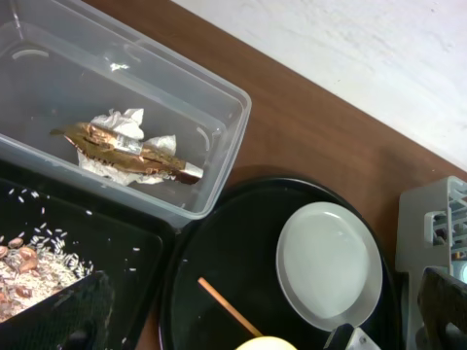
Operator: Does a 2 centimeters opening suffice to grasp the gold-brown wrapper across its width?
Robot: no
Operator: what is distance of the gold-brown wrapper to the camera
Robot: ~36.4 centimeters
